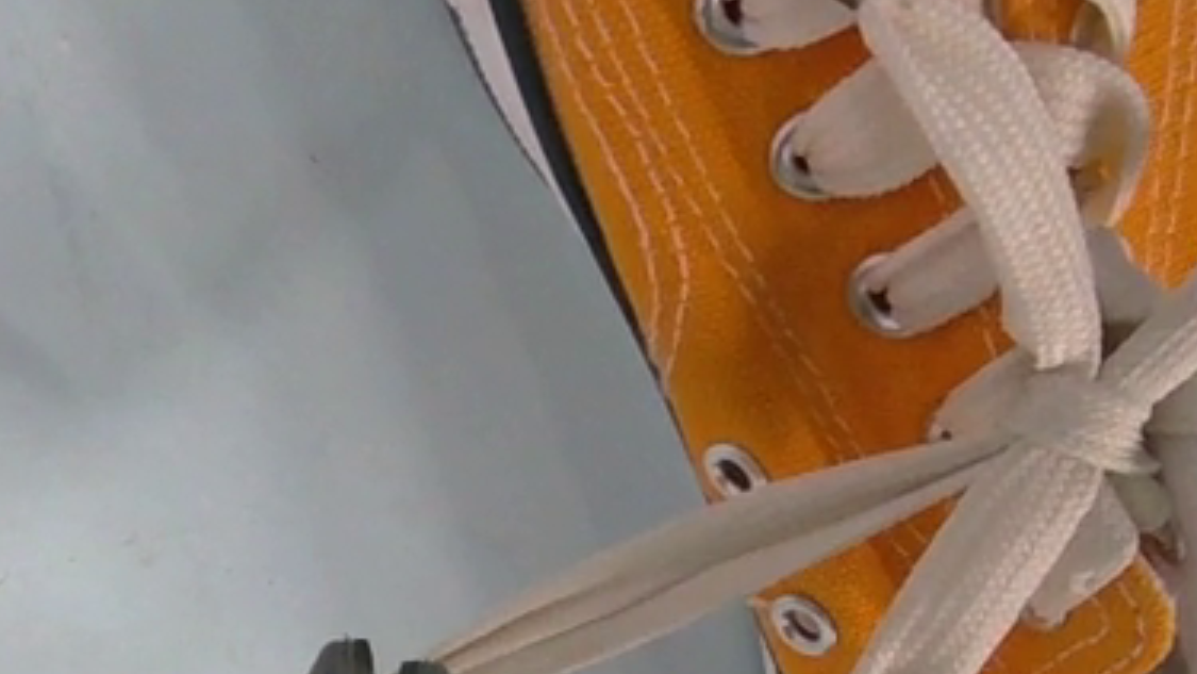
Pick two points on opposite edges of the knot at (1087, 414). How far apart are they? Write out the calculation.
True span ≈ 1.1 cm
Opposite edges: (1026, 390), (1144, 438)
Apparent span = √((1144 - 1026)² + (438 - 390)²) = 127 px
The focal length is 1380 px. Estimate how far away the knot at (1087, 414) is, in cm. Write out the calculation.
Depth = focal length × true span / apparent span = 1380 × 1.1 / 127 = 12.0 cm
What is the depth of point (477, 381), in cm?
18.1
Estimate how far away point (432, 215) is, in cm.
17.2
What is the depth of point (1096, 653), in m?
0.138
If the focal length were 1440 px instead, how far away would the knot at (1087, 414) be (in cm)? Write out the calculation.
Depth = focal length × true span / apparent span = 1440 × 1.1 / 127 = 12.5 cm
